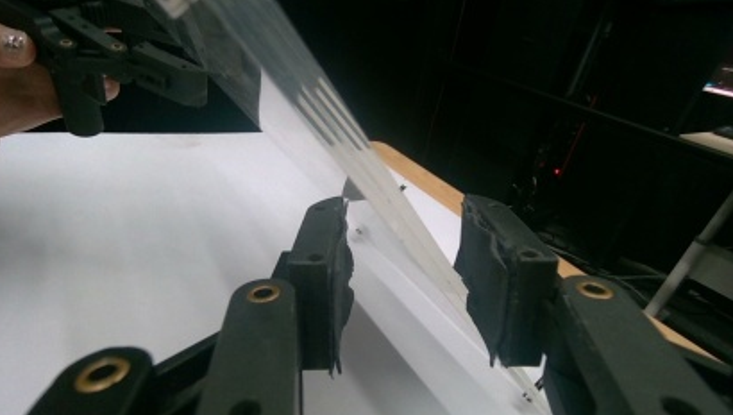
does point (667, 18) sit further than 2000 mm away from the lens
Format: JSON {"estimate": false}
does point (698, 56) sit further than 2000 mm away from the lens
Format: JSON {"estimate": false}
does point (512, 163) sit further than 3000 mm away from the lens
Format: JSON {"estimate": false}
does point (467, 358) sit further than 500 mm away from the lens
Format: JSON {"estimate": false}
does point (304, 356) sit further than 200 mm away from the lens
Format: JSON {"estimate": false}
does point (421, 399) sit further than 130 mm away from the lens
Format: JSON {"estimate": true}
